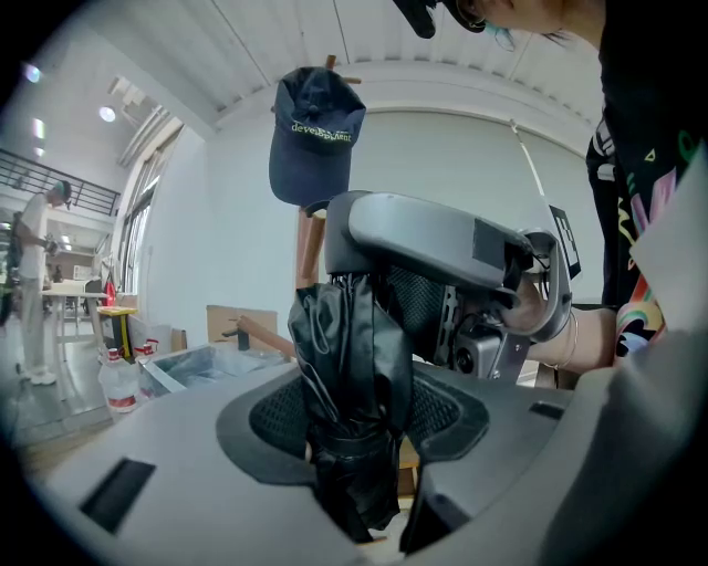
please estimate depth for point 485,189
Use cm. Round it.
92 centimetres

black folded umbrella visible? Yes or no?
Yes

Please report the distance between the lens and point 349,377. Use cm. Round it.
8 centimetres

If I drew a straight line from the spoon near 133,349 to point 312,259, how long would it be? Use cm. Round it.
Not in view

